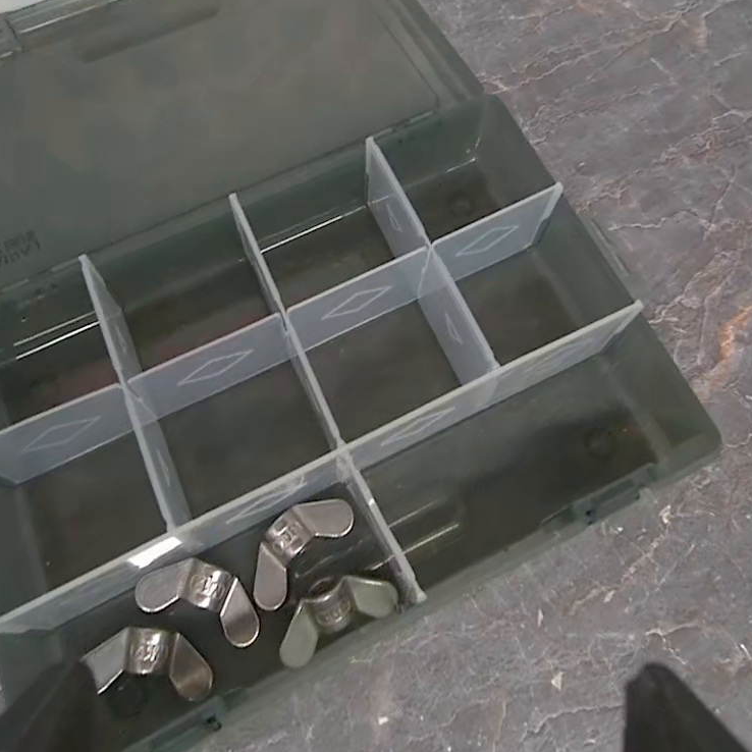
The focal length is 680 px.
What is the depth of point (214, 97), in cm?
41.8
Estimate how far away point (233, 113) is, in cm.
41.2
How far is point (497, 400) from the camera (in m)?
0.333
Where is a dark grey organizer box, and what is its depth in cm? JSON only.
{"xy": [581, 407], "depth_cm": 34.0}
